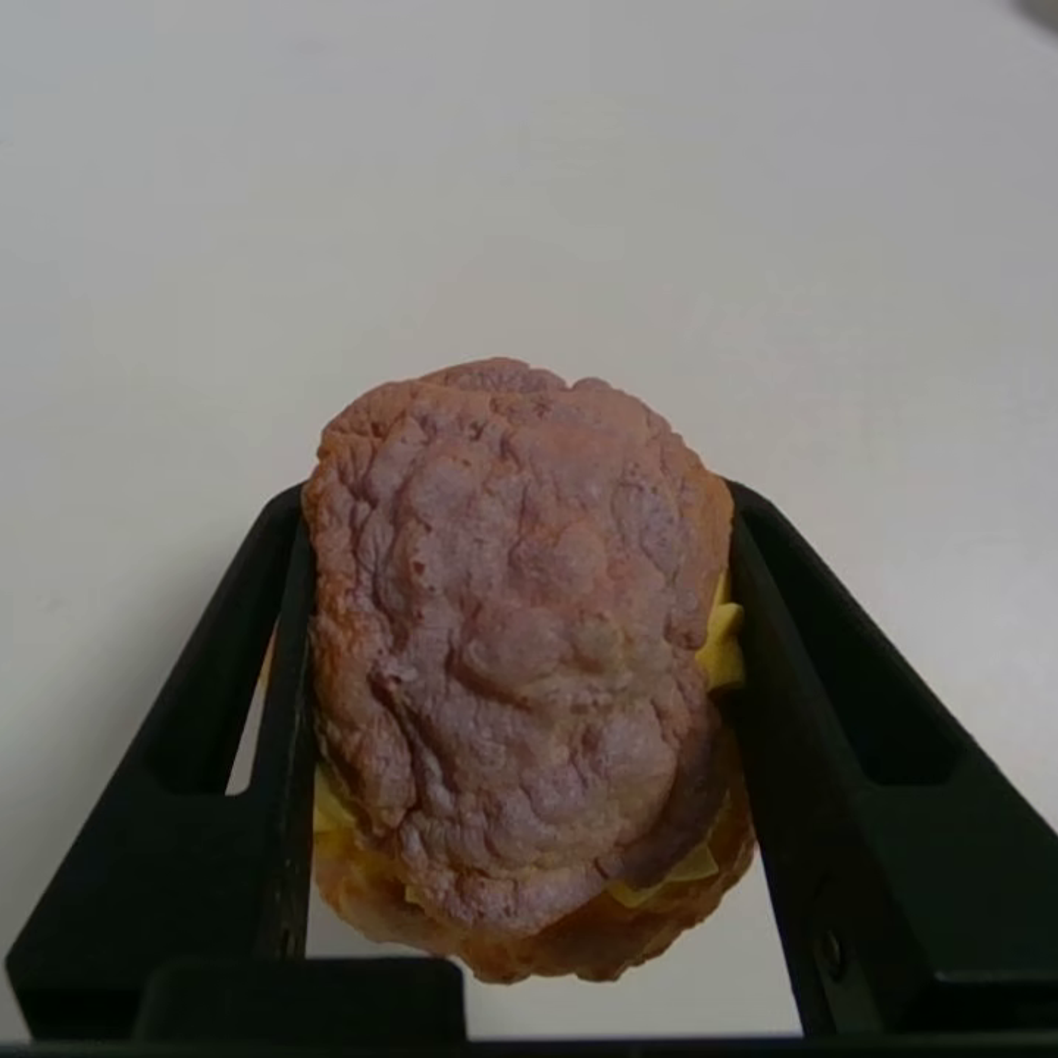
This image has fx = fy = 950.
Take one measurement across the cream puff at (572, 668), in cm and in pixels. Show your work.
Physical size ≈ 4.4 cm
Edge pixels: (314, 676), (740, 664)
Size in pixels = √((740 - 314)² + (676 - 664)²) = 426 px
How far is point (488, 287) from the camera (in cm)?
21.5
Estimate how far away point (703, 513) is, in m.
0.101
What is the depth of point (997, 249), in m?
0.212
